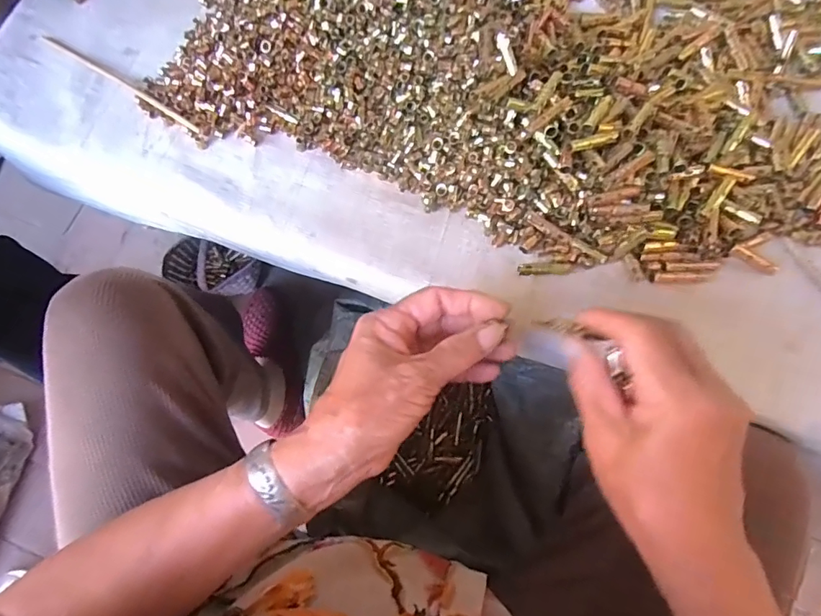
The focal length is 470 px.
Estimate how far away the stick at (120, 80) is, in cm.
45.4
